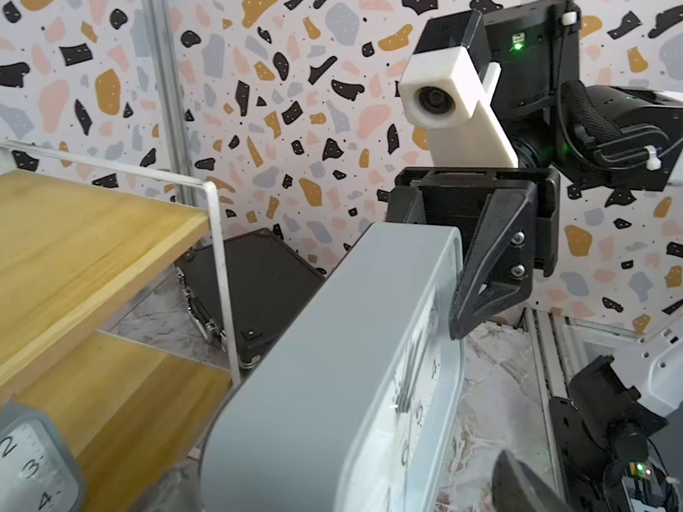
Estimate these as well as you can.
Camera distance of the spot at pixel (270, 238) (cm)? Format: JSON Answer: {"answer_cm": 81.9}
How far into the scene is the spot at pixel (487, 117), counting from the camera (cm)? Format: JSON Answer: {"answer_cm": 21.1}
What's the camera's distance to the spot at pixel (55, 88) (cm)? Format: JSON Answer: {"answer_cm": 56.3}
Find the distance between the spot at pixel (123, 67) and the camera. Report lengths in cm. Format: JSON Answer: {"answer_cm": 66.0}
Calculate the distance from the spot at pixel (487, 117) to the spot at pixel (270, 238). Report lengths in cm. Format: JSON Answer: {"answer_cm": 64.8}
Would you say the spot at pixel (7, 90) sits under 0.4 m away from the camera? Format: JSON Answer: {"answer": false}
